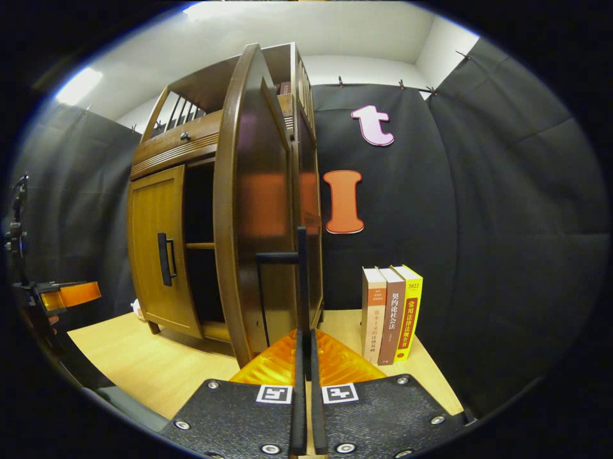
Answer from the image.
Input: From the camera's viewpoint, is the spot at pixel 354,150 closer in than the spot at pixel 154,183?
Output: No
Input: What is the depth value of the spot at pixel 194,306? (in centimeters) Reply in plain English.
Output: Roughly 24.5 cm from the viewpoint.
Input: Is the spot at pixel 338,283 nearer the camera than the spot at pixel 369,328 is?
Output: No
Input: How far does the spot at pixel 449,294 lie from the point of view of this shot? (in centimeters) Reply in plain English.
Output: That's 44.5 cm.
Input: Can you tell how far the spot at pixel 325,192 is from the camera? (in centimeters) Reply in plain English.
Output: About 49.7 cm from the camera.
